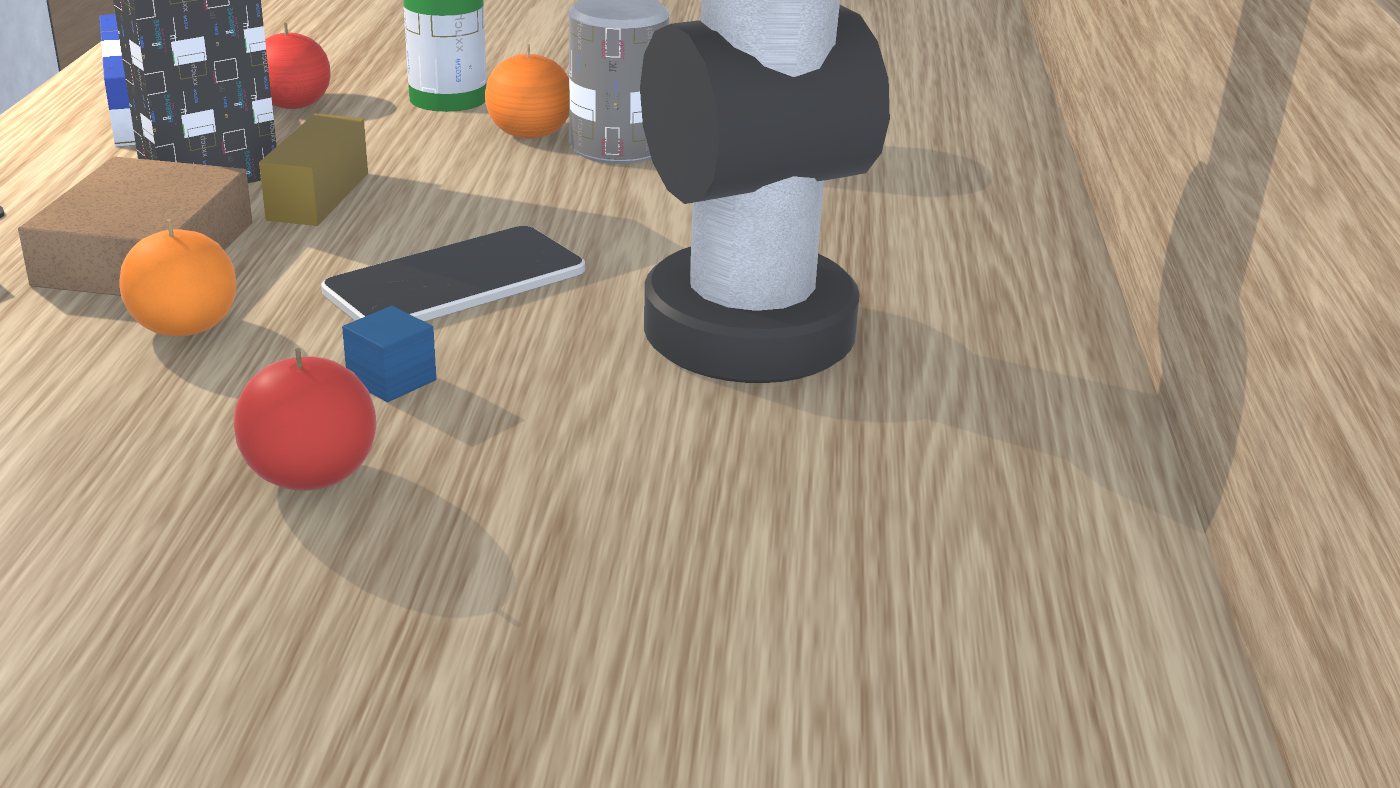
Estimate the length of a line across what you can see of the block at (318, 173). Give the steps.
Real size ≈ 5.5 cm
Edge pixels: (285, 139), (343, 198)
Size in the image = √((343 − 285)² + (198 − 139)²) = 83 px
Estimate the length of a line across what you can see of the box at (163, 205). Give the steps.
Real size ≈ 15.3 cm
Edge pixels: (25, 266), (245, 169)
Size in the image = √((245 − 25)² + (266 − 169)²) = 240 px
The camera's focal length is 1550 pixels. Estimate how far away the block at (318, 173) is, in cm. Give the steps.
Distance = focal length × real size ÷ size in the image = 1550 × 5.5 ÷ 83 = 102.7 cm
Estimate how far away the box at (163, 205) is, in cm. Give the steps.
Distance = focal length × real size ÷ size in the image = 1550 × 15.3 ÷ 240 = 98.8 cm
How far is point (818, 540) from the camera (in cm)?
75.6
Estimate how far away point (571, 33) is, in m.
1.136
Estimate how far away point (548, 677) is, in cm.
66.3
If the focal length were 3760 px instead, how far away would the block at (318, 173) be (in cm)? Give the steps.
Distance = focal length × real size ÷ size in the image = 3760 × 5.5 ÷ 83 = 249.2 cm
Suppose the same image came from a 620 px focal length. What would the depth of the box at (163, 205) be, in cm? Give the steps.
Distance = focal length × real size ÷ size in the image = 620 × 15.3 ÷ 240 = 39.5 cm
